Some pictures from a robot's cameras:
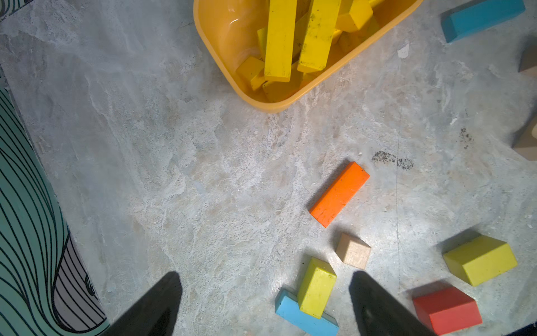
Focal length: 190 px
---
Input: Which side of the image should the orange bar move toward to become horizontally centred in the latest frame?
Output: left
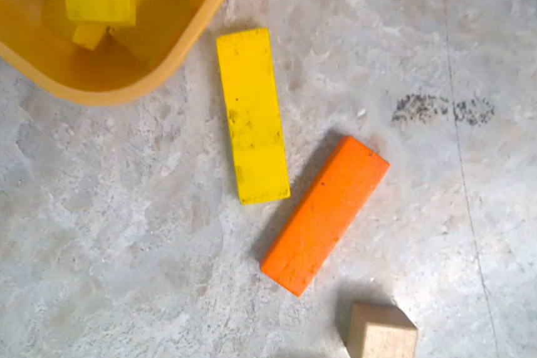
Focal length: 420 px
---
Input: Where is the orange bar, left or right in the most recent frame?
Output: right
